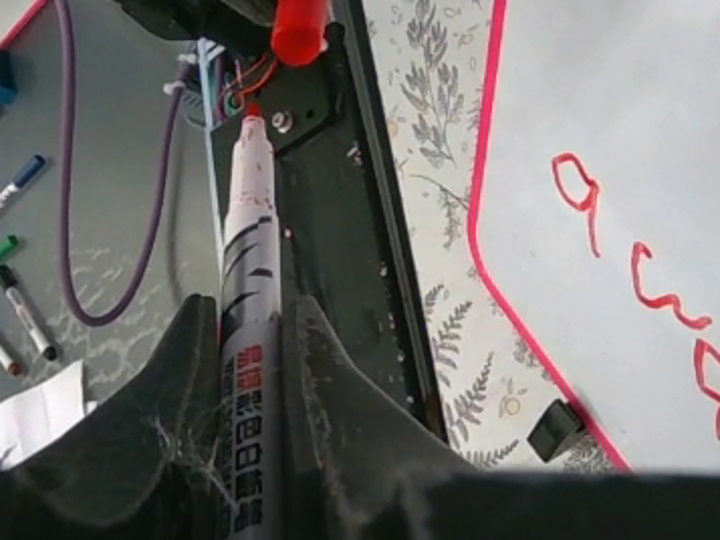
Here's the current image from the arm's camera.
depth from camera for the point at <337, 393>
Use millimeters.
Looking through the camera, the point at <337, 393> is about 97 millimeters away.
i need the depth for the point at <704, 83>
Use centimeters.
The range from the camera to the point at <704, 83> is 24 centimeters.
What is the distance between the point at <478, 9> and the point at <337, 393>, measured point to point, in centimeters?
The segment joining the point at <478, 9> and the point at <337, 393> has a length of 42 centimeters.
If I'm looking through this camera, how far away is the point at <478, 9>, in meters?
From the viewpoint of this photo, the point at <478, 9> is 0.48 meters away.
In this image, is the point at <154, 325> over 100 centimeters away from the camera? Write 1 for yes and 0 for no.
0
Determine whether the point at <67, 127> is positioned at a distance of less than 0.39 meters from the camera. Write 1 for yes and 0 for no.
0
